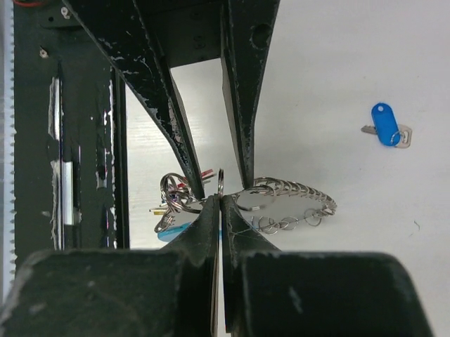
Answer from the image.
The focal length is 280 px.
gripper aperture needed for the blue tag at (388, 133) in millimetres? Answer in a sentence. Measured across, the blue tag at (388, 133) comes to 22 millimeters.
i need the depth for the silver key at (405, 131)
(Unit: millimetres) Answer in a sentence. The silver key at (405, 131) appears at a camera distance of 293 millimeters.
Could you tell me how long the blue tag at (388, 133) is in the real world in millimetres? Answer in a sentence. The physical length of the blue tag at (388, 133) comes to roughly 48 millimeters.
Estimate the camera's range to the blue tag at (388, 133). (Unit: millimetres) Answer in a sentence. The distance from the camera to the blue tag at (388, 133) is 289 millimeters.
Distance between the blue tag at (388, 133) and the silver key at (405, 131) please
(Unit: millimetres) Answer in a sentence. The actual distance between the blue tag at (388, 133) and the silver key at (405, 131) is close to 21 millimeters.
